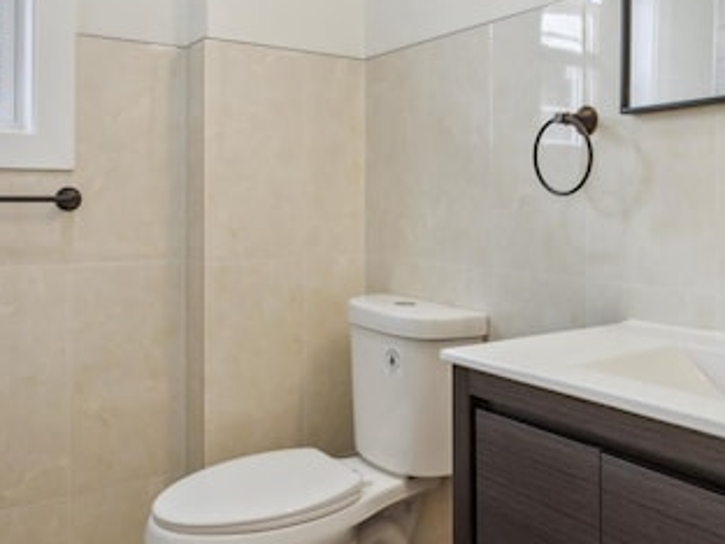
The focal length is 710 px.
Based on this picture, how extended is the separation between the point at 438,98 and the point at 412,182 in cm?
25

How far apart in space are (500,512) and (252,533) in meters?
0.62

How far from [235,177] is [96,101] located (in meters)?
0.41

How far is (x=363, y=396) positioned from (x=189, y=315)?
0.57m

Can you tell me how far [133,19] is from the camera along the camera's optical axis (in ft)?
6.46

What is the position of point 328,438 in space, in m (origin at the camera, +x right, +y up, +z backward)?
(-0.09, -0.49, -2.22)

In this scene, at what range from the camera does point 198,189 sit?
1978 mm

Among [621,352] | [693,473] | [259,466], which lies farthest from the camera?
[259,466]

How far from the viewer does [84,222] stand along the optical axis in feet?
6.45

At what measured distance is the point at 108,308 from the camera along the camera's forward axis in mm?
2018

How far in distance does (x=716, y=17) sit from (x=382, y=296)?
3.79 feet

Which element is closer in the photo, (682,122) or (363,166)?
(682,122)

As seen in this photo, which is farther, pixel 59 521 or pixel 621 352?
pixel 59 521

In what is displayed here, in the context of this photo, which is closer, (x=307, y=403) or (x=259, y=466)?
(x=259, y=466)

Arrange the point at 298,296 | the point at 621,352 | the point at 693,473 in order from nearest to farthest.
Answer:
the point at 693,473, the point at 621,352, the point at 298,296

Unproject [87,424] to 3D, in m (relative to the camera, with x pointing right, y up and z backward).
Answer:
(-0.72, -0.39, -2.02)

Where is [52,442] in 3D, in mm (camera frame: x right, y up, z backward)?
(-789, -431, -1983)

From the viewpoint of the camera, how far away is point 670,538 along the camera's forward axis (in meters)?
0.84

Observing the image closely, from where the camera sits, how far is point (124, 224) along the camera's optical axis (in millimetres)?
2018

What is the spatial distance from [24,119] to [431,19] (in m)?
1.10

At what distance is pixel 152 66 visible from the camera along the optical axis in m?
2.01

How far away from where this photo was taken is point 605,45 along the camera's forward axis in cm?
139

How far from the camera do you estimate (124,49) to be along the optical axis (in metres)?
1.96
